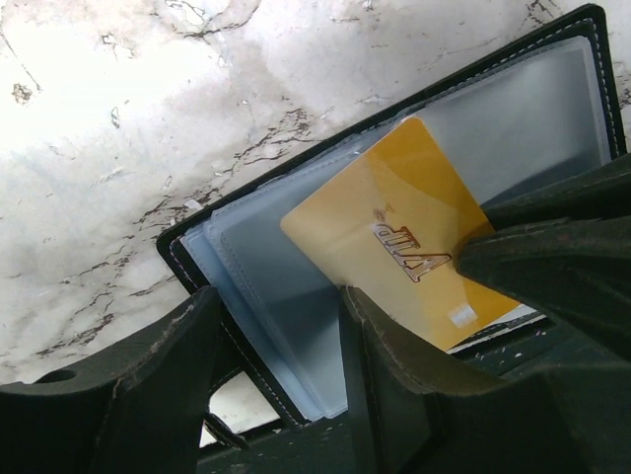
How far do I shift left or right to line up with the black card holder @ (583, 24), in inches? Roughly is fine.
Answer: Right by 4 in.
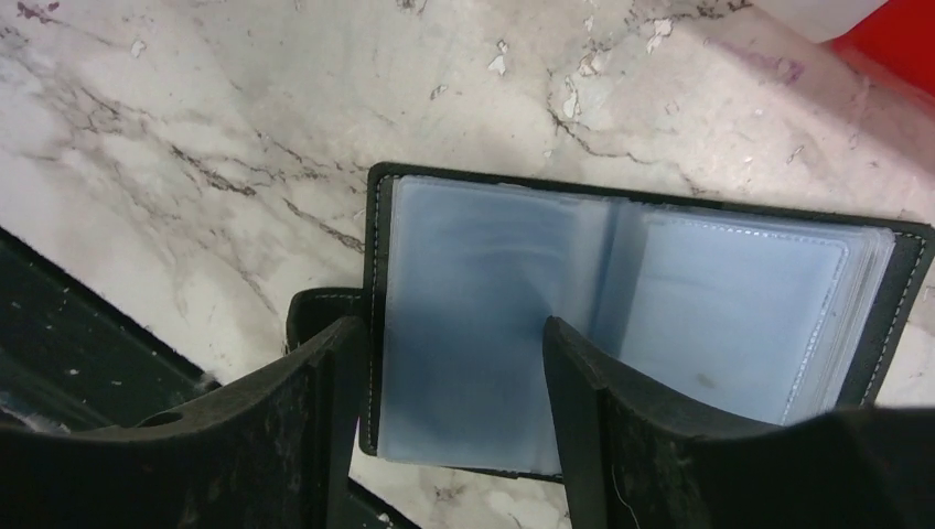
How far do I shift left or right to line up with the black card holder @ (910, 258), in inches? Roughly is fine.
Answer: Right by 5 in.
